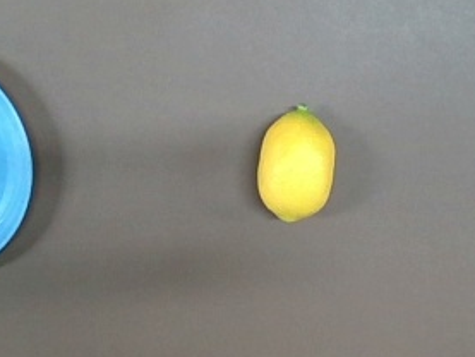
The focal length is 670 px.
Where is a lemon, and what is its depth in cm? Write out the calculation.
Location: (299, 146)
Endpoints: (288, 222), (305, 106)
Size in pixels = sqrt((305 - 288)^2 + (222 - 106)^2) = 117 px
Real size ≈ 9.3 cm
Distance = focal length * real size / size in pixels = 670 * 9.3 / 117 = 53.3 cm
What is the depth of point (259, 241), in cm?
58.5
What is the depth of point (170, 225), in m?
0.583
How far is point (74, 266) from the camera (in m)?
0.592
